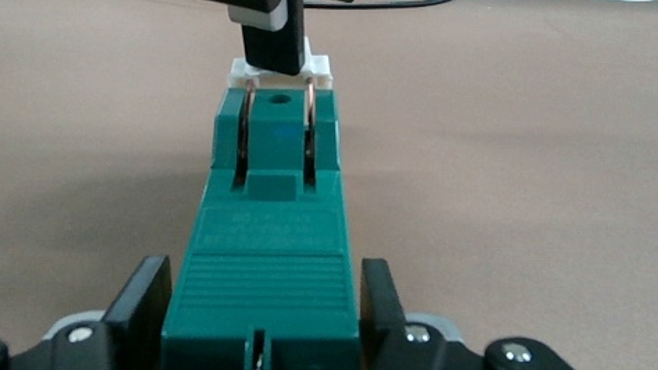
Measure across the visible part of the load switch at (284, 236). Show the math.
Physical span ~ 4.2 cm
Endpoints: (189, 240), (347, 234)
Span in the image = sqrt((347 - 189)**2 + (240 - 234)**2) = 158 px
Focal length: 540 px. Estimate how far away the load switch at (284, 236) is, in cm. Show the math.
Depth = focal length * physical span / span in the image = 540 * 4.2 / 158 = 14.4 cm
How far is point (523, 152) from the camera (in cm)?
26.0
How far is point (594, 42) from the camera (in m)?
0.44
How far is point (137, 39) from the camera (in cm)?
41.9
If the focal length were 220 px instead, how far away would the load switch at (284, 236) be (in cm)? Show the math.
Depth = focal length * physical span / span in the image = 220 * 4.2 / 158 = 5.8 cm
